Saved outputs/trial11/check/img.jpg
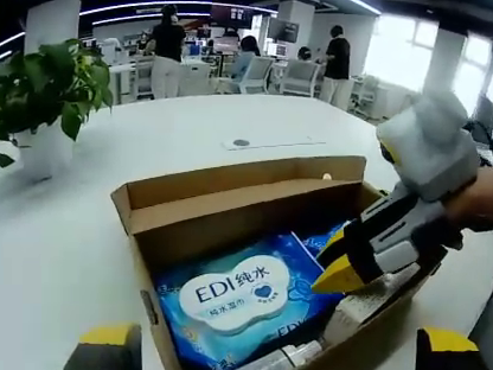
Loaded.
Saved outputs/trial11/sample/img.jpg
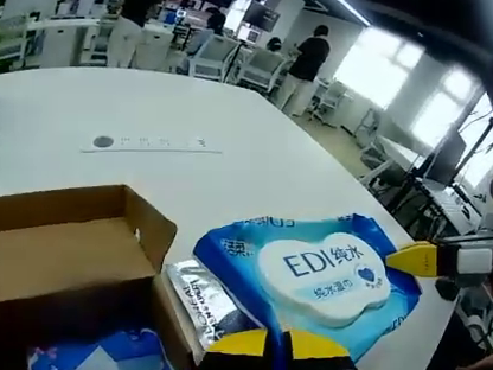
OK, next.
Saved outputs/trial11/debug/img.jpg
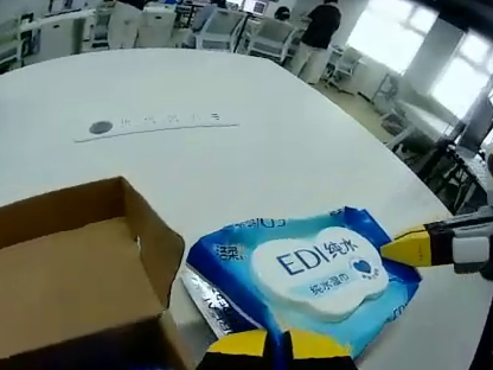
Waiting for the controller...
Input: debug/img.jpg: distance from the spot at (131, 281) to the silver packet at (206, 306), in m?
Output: approx. 0.09 meters
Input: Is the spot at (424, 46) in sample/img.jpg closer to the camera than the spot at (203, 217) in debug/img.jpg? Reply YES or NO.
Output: NO
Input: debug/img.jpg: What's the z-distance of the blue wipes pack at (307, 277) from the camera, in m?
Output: approx. 0.13 meters
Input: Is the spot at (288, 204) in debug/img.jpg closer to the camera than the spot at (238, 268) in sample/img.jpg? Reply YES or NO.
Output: NO
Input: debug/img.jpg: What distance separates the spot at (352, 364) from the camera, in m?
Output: approx. 0.07 meters
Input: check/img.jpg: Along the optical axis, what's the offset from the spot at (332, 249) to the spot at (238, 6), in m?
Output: approx. 2.41 meters
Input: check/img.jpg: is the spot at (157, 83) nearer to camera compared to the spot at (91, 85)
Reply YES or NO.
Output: NO
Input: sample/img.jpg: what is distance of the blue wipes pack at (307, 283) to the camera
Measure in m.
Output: approx. 0.13 meters
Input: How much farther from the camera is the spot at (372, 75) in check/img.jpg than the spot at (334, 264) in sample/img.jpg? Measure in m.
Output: 4.15 meters
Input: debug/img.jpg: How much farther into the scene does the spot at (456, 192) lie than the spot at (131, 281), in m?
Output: approx. 1.28 meters
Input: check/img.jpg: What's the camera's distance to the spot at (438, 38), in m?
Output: approx. 2.93 meters
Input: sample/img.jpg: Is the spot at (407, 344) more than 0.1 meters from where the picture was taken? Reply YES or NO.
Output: YES
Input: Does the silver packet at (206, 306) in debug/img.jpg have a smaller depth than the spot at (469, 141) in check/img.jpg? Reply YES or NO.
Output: NO
